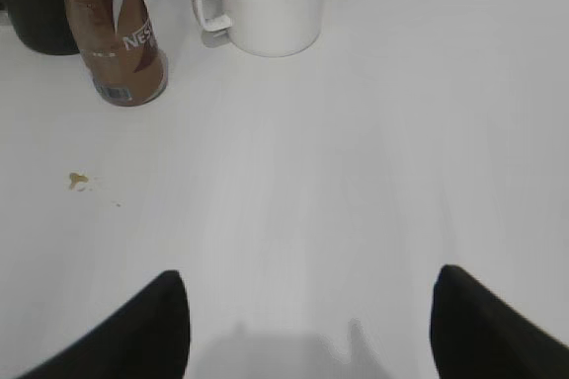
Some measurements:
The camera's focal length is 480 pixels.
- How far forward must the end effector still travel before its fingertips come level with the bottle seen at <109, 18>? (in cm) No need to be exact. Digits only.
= 25
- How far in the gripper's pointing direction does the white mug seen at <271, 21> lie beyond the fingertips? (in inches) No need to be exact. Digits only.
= 13
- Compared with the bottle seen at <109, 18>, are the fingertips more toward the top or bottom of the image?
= bottom
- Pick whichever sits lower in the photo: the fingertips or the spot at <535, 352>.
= the spot at <535, 352>
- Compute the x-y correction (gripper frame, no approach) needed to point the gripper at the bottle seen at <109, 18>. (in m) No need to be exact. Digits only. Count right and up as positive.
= -0.13, 0.05
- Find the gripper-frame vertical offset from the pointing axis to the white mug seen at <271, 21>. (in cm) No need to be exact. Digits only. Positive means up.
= 5
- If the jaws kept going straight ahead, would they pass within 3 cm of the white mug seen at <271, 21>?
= no
